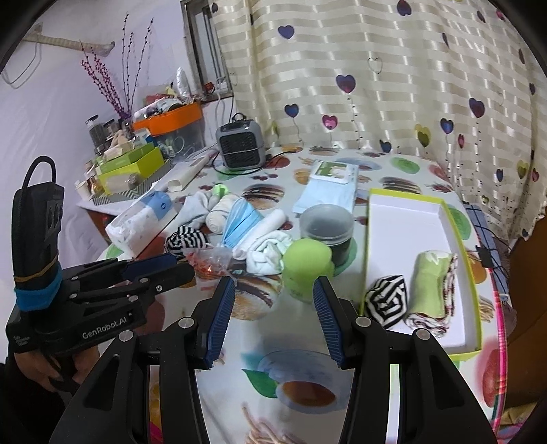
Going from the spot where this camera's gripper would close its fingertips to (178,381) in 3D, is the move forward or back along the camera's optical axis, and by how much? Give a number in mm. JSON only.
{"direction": "back", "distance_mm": 83}

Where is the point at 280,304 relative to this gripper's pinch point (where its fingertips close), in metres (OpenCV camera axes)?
(0.009, 0.054, 0.111)

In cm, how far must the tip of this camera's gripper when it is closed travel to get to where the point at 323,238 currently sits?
12.0

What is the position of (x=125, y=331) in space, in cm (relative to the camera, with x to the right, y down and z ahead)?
(-5.9, 4.1, 6.2)

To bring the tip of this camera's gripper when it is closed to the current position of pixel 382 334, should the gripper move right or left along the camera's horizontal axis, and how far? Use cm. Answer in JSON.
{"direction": "right", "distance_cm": 4.0}

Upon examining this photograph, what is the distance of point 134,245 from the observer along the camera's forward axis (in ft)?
1.096

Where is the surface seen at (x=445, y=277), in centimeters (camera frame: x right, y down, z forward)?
(19.6, 5.4, 17.2)

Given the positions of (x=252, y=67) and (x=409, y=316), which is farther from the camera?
(x=252, y=67)

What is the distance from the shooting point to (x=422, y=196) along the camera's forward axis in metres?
0.308

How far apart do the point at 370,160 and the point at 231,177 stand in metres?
0.381

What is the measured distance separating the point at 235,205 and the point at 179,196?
242 millimetres

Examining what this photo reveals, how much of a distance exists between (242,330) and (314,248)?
12.4 centimetres

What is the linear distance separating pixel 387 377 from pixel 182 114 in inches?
33.49

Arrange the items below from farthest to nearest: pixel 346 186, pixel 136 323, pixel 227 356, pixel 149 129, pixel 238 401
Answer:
pixel 149 129
pixel 346 186
pixel 227 356
pixel 238 401
pixel 136 323

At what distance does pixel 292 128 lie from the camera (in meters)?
0.629

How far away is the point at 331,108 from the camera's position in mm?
559

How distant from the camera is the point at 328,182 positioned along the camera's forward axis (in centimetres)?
31.3

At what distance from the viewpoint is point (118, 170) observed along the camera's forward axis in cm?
57.8

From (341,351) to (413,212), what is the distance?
0.354m

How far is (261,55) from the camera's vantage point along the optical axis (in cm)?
48.8

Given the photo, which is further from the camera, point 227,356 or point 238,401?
point 227,356

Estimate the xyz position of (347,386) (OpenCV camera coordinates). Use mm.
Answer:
(72, 151, 151)

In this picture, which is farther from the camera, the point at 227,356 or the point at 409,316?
the point at 227,356

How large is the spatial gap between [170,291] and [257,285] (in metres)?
0.133

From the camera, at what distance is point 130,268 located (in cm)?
16.1

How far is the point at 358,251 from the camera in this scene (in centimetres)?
28.2

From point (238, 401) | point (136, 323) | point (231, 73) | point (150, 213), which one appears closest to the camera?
point (136, 323)
